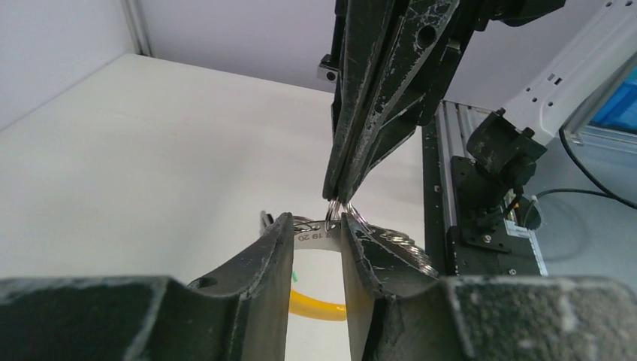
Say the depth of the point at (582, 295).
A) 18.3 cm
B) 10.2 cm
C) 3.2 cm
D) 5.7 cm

C)

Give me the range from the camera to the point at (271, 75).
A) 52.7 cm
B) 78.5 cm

B)

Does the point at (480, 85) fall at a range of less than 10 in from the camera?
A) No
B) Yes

A)

